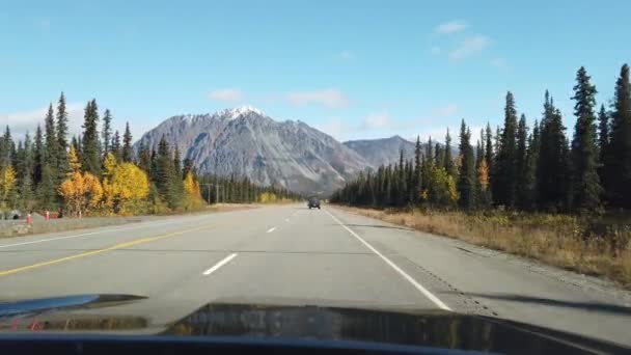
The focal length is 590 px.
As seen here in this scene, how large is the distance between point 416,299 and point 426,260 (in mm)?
6791

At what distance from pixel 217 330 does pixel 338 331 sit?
2.99 feet

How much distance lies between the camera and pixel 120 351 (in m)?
3.76

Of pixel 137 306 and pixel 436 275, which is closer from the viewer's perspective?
pixel 137 306

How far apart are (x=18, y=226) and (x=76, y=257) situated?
15309 millimetres

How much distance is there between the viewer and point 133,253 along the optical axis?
1596cm

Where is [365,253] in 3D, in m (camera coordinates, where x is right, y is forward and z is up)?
(1.44, 16.95, -2.19)

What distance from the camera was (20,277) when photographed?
11.2m

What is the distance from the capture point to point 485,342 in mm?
4258

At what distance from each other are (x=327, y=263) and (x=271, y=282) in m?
3.70

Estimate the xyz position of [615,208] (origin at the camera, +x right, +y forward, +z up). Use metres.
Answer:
(34.71, 68.31, -3.54)

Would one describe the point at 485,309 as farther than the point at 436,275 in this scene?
No

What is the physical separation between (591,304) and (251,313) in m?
6.17

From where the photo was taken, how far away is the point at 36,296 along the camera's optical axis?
8930 mm

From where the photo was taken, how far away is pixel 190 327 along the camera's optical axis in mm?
4566

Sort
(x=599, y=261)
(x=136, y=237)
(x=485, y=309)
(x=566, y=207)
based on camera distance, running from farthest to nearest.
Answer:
(x=566, y=207) → (x=136, y=237) → (x=599, y=261) → (x=485, y=309)

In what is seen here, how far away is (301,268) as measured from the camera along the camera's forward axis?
514 inches

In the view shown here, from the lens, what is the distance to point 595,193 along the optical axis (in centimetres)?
6562

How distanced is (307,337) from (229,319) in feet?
3.88

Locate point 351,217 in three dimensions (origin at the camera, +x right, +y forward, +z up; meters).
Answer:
(3.18, 52.47, -3.55)

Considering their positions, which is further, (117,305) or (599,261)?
(599,261)

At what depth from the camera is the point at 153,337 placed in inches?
160

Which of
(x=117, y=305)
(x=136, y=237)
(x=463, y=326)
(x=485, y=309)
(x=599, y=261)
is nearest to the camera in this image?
(x=463, y=326)
